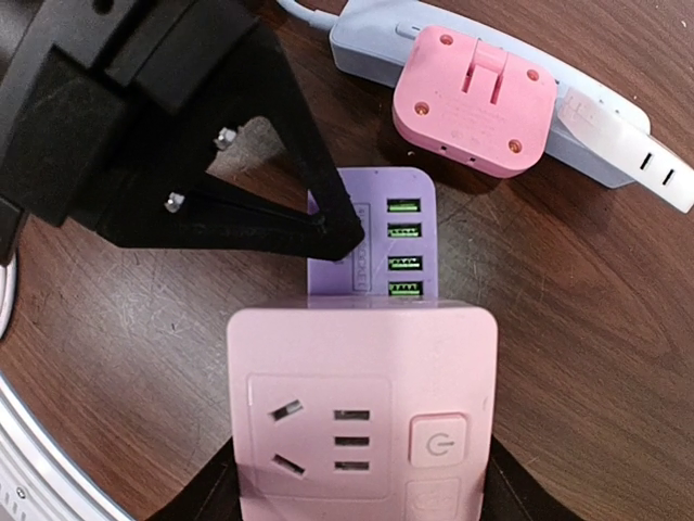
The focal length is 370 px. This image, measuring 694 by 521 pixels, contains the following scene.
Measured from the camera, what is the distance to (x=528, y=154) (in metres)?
0.130

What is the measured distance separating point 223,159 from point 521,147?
0.462 feet

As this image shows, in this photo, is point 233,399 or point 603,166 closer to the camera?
point 233,399

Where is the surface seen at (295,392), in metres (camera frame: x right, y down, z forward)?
(-0.012, 0.029, 0.074)

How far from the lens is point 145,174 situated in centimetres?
7.3

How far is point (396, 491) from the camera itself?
7.1cm

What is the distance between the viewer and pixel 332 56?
18.0cm

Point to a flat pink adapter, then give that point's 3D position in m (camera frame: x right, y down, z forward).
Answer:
(472,98), at (0.048, -0.064, 0.132)

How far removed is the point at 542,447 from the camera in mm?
161

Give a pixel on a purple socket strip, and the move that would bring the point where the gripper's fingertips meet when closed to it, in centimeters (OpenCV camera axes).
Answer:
[374,233], offset (0.7, -6.4, 4.6)

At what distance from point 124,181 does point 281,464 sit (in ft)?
0.242

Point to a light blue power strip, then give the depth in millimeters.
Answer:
(363, 49), 151 millimeters

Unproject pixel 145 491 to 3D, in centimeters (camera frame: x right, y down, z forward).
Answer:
(-12.4, 13.9, 16.6)

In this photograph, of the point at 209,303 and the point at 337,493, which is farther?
the point at 209,303

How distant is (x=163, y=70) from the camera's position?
44 millimetres

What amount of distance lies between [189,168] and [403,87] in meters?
0.093

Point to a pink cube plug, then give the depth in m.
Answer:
[363, 418], 0.073 m

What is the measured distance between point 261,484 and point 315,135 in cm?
8.7

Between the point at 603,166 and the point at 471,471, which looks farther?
the point at 603,166

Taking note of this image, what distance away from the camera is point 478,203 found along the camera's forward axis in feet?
0.563

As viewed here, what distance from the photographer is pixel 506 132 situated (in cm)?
13.1
